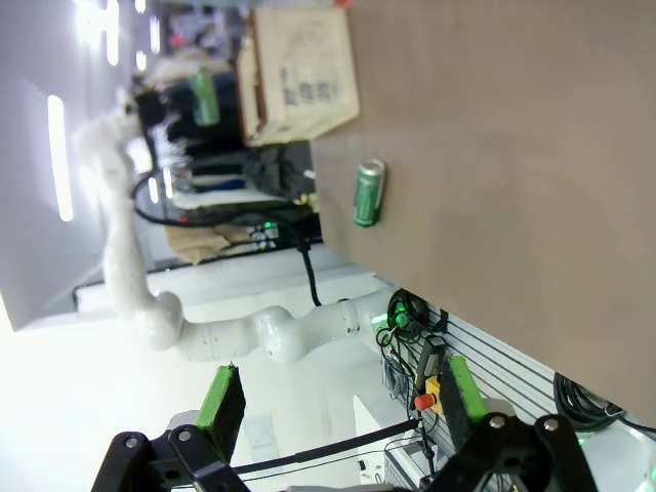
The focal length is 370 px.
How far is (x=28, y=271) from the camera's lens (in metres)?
1.783

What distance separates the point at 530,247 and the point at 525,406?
1.165 feet

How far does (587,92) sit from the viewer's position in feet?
0.849

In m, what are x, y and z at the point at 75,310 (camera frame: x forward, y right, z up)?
(1.790, -1.485, -0.321)

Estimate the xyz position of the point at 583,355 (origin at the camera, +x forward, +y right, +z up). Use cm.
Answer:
(31.4, 25.8, -10.3)

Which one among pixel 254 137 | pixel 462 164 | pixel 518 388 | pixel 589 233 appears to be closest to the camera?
pixel 589 233

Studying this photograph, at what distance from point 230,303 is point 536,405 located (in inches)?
58.31

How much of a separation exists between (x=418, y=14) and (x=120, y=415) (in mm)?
2232

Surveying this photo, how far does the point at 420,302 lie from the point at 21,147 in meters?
2.488

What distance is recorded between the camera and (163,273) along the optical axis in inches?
70.21

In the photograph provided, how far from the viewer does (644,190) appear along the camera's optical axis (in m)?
0.228

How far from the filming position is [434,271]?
58.1 centimetres

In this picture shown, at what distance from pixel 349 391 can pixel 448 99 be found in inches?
70.67

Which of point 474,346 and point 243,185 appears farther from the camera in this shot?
point 243,185

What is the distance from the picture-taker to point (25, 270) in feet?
5.765

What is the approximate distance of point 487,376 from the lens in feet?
2.188

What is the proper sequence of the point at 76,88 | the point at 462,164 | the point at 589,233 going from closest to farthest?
the point at 589,233
the point at 462,164
the point at 76,88

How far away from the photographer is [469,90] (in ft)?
1.359

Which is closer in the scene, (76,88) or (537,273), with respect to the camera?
(537,273)

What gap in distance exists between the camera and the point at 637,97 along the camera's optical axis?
21.2cm

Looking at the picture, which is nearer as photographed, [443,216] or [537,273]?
[537,273]

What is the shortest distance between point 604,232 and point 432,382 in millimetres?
602

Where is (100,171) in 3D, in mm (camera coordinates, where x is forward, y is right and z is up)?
(738, -537, 192)
